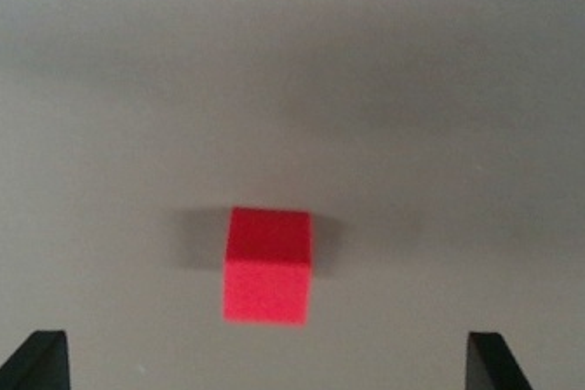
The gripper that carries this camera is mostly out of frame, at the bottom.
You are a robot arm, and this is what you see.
tool tip to the red cube at pixel column 268, row 239, distance please
Round it.
Answer: About 0.11 m.
